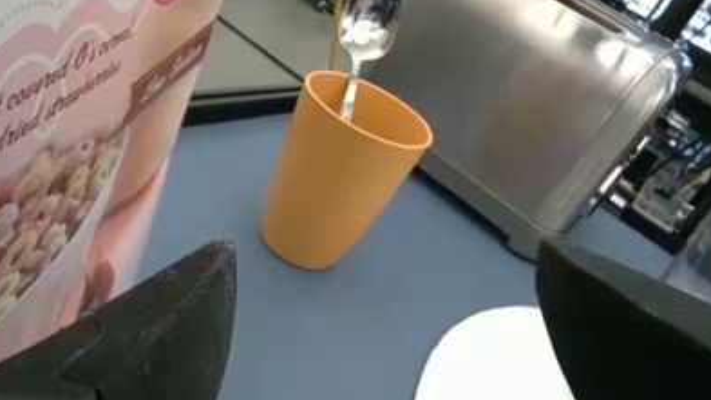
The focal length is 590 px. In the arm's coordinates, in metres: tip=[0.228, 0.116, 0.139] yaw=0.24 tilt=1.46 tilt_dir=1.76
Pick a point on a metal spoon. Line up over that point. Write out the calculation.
Metal spoon: pixel (364, 20)
Going straight down, the gripper lands: below the picture
Gap right in the picture ≈ 0.014 m
Gap up in the picture ≈ 0.270 m
Picture right, in the arm's axes = (cos(yaw), sin(yaw)) = (cos(0.24), sin(0.24)) = (0.971, 0.238)
Picture up, in the arm's axes = (-sin(yaw), cos(yaw)) = (-0.238, 0.971)
Move = gap right · picture right + gap up · picture up = 0.014 · (0.971, 0.238) + 0.270 · (-0.238, 0.971) = (-0.051, 0.266) m
Target = tip + move = (0.228, 0.116) + (-0.051, 0.266) = (0.177, 0.382) m
Distance to move = √((-0.051)² + 0.266²) = 0.271 m
Lined up to begin with (within 0.02 m)? 0.271 ≥ 0.02, so no
